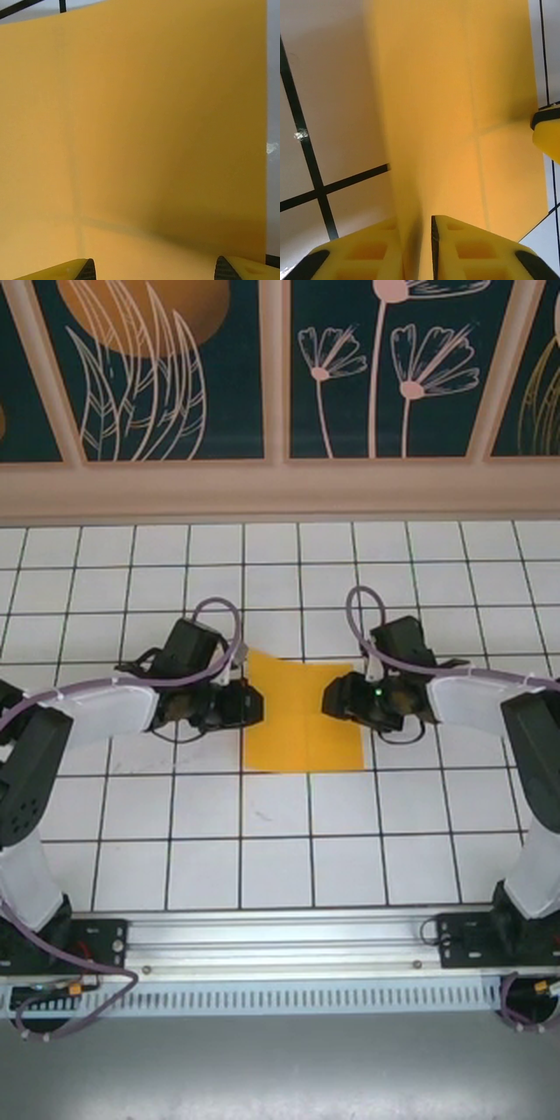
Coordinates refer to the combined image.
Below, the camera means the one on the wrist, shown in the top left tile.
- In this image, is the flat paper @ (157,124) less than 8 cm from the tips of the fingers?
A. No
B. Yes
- B
